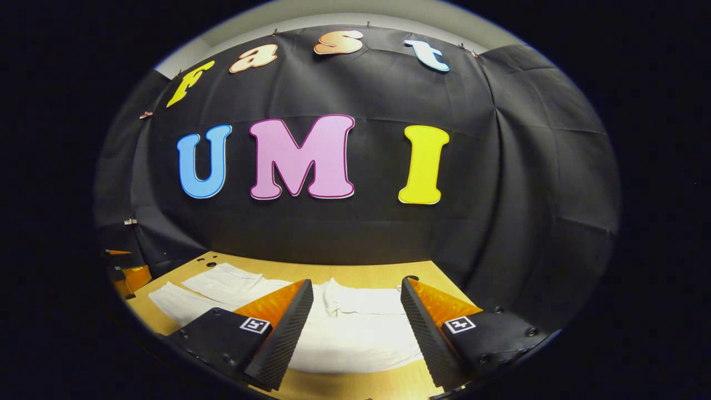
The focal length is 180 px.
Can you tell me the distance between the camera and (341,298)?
17.21 inches

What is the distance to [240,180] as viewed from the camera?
53.8 cm

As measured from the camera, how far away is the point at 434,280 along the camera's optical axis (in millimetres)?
536

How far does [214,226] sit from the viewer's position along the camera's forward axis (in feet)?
1.926

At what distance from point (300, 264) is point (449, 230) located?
0.630 meters

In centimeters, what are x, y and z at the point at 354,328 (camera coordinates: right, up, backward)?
(-0.6, -33.7, -32.9)

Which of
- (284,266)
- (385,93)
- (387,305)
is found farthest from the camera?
(284,266)

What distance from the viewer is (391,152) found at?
55.1 cm

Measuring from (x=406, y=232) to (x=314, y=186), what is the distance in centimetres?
37.6

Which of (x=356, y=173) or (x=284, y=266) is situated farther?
(x=284, y=266)

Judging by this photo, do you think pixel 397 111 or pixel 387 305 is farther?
pixel 397 111

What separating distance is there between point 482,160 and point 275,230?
0.870 meters

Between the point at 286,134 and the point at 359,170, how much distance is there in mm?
275

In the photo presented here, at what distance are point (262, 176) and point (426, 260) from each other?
735 mm

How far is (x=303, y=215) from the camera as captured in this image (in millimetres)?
588

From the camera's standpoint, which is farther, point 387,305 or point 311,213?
point 311,213

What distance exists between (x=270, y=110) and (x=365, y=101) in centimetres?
32.4

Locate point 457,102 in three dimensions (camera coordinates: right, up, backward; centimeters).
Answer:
(40.4, 46.1, -51.2)

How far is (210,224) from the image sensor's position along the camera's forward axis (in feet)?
1.909

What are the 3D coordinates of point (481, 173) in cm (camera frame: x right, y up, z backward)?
(50.5, 14.4, -58.2)

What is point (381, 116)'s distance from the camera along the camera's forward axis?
0.517 meters

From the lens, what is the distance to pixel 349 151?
0.539 metres

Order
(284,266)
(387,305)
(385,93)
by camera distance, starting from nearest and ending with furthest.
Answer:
(387,305) < (385,93) < (284,266)
